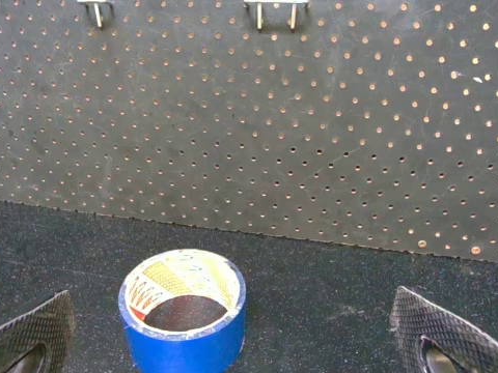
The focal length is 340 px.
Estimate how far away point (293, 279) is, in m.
0.329
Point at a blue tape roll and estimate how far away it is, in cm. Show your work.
Position in the image: (199, 350)
Endpoints: (120, 311), (244, 311)
Apparent span = 244 − 120 = 124 px
Actual span ≈ 8.6 cm
Depth = focal length × actual span / apparent span = 340 × 8.6 / 124 = 23.6 cm
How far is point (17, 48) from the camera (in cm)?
35.5
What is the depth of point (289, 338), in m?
0.272
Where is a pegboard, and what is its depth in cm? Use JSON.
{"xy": [361, 128], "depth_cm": 31.7}
